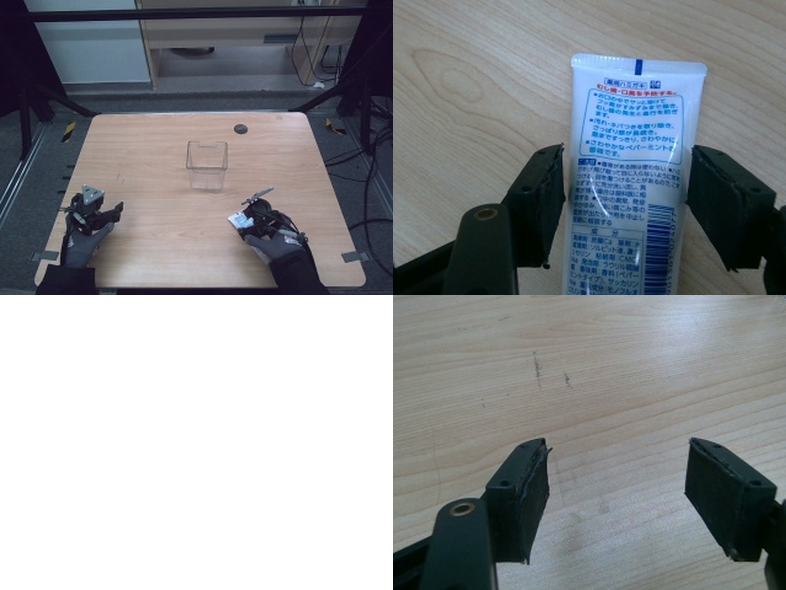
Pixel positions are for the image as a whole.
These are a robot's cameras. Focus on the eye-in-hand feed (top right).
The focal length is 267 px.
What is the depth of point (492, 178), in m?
0.127
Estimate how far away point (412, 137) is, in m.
0.131
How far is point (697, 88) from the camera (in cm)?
11.9
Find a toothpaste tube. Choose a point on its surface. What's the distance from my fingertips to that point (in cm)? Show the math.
Where the fingertips would meet: pixel (625, 167), depth ~ 11.2 cm
Toothpaste tube: pixel (633, 178), depth ~ 10.2 cm
Ahead = object depth - fingertip depth = 10.2 - 11.2 = -1.0 cm
Right of the fingertips ~ 0.2 cm
Down from the fingertips ~ 0.3 cm
Distance = sqrt(ahead**2 + right**2 + down**2) = sqrt((-1.0)**2 + 0.2**2 + 0.3**2) = 1.1 cm
